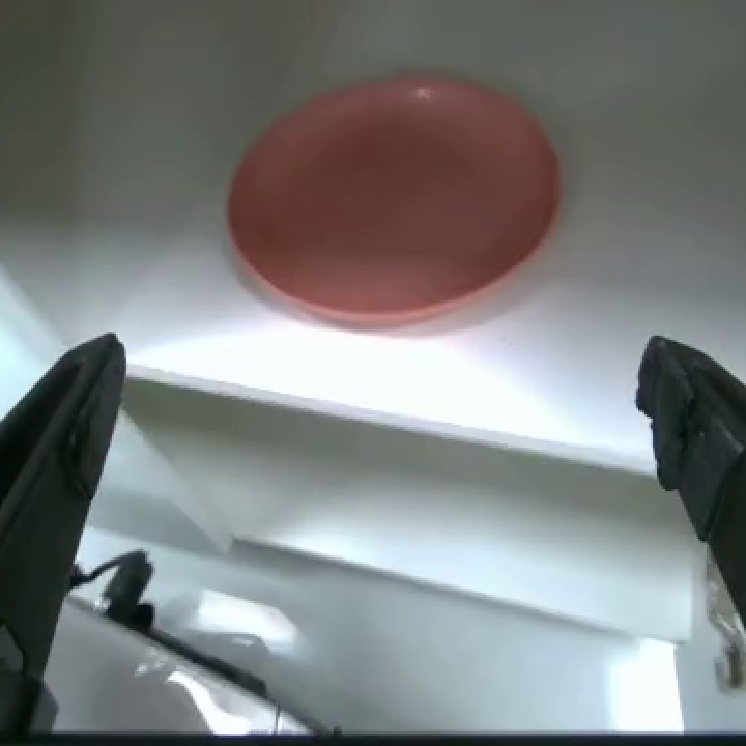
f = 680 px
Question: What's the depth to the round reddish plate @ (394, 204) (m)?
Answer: 0.325 meters

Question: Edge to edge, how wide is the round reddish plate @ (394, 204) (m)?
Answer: 0.151 meters

